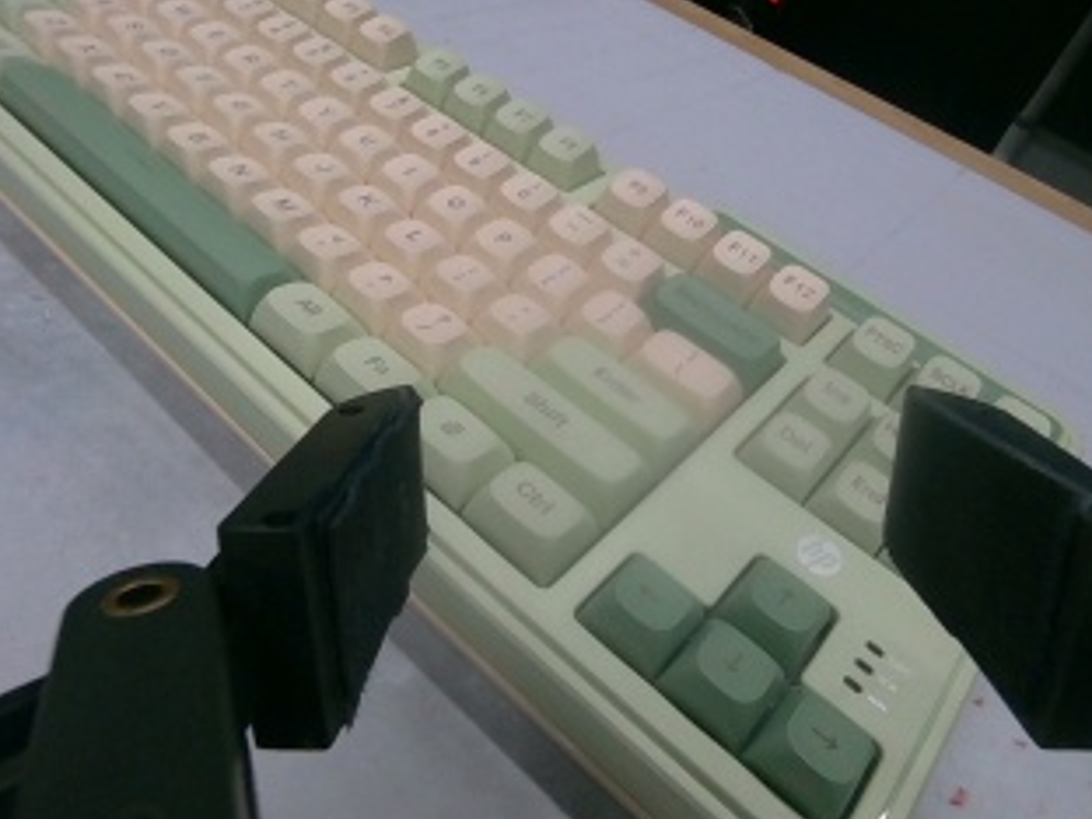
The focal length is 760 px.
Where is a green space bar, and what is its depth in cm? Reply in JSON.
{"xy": [229, 260], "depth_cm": 17.7}
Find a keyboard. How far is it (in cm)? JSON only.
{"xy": [344, 218], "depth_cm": 20.0}
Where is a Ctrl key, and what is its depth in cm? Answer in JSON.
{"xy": [530, 516], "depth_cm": 14.7}
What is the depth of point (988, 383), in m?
0.20
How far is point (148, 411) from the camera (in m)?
0.18
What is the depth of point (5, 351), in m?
0.18
